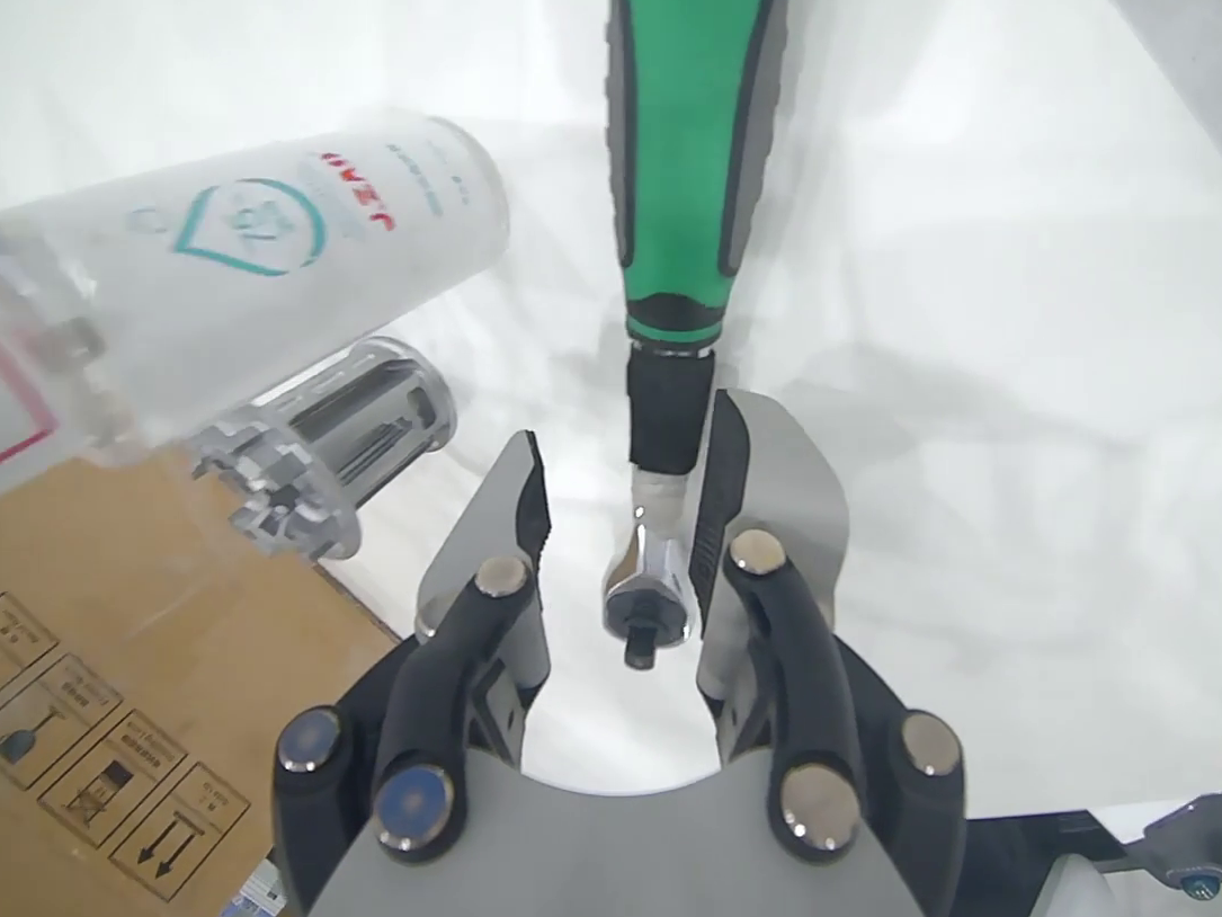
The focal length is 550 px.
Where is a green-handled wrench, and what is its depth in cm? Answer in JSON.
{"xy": [717, 53], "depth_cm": 7.9}
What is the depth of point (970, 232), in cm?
10.0
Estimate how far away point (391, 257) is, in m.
0.105
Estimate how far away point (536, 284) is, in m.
0.145
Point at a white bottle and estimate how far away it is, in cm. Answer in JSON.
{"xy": [106, 318], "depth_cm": 6.7}
